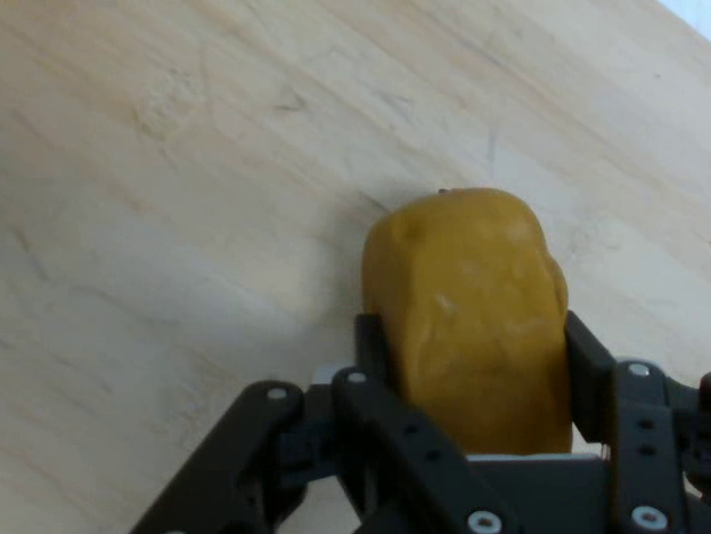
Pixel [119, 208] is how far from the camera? It's 0.21m away.
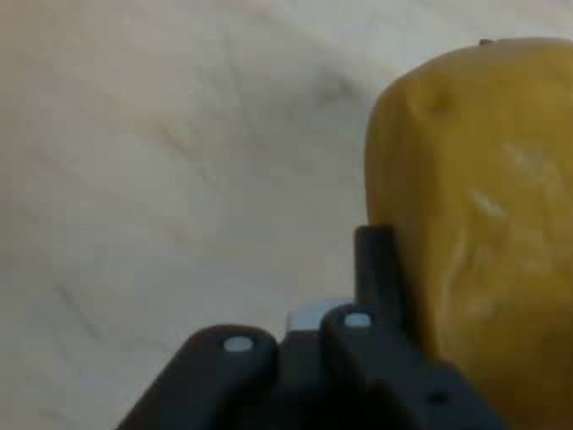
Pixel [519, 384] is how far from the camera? It's 0.16m away.
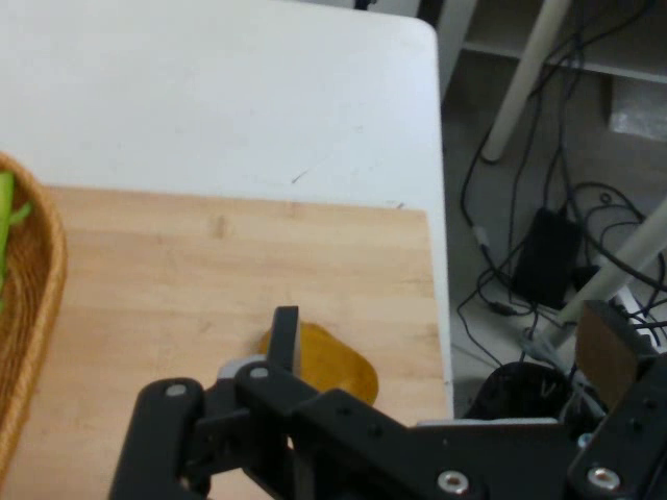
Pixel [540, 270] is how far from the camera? It's 1.31m away.
